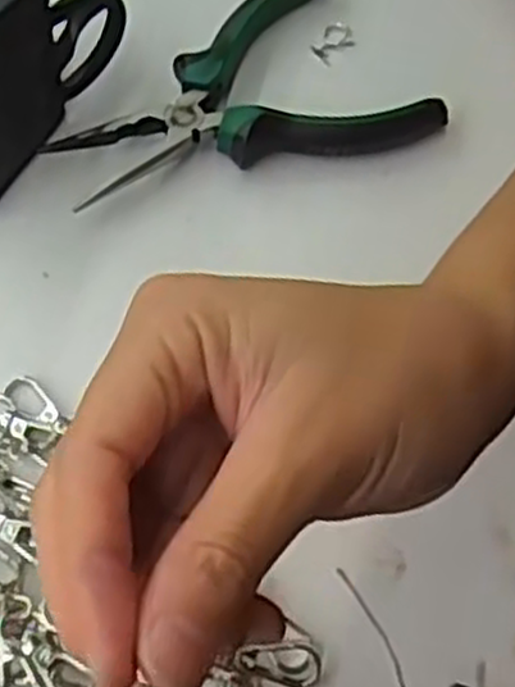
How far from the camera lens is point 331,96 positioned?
1.332ft

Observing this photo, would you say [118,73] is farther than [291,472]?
Yes

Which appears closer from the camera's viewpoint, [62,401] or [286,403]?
[286,403]

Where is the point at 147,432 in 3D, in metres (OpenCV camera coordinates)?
(-0.023, 0.018, 0.201)

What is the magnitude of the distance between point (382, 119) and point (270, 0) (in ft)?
0.259

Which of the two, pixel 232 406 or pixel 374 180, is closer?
pixel 232 406

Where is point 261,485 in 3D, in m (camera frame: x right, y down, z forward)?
(0.001, 0.027, 0.197)

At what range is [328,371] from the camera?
207 millimetres

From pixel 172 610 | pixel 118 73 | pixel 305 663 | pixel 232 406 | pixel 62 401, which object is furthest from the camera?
pixel 118 73

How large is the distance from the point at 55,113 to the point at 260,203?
0.091 metres

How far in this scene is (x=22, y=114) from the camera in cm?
35.9

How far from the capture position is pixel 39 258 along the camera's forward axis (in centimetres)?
36.5

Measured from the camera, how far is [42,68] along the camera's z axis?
36.3 centimetres

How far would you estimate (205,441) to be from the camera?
0.230 meters

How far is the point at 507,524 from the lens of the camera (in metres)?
0.332

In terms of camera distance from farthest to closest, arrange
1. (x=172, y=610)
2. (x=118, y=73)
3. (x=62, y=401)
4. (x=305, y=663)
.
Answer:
(x=118, y=73), (x=62, y=401), (x=305, y=663), (x=172, y=610)

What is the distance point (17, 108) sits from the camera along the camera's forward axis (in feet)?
1.164

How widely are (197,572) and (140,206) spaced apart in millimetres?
208

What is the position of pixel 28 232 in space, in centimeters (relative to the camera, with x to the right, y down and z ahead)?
(-8.8, -4.3, 36.7)

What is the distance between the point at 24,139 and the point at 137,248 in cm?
6.1

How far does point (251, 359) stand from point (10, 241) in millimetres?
187

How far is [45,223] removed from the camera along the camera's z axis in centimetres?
36.7

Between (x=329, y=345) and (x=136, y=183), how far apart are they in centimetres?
18.3
